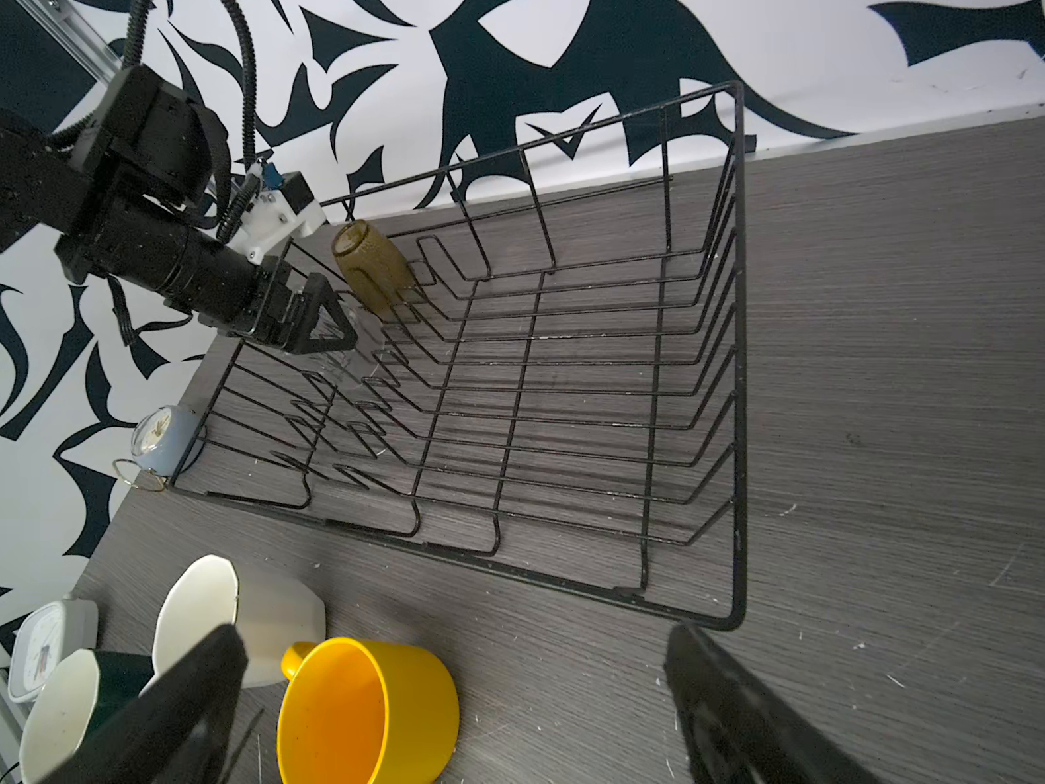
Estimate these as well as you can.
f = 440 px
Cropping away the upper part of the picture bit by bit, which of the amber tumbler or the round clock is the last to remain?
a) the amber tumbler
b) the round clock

b

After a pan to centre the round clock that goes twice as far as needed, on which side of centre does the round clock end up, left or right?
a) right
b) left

a

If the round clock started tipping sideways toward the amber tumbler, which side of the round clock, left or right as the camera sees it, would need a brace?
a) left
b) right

b

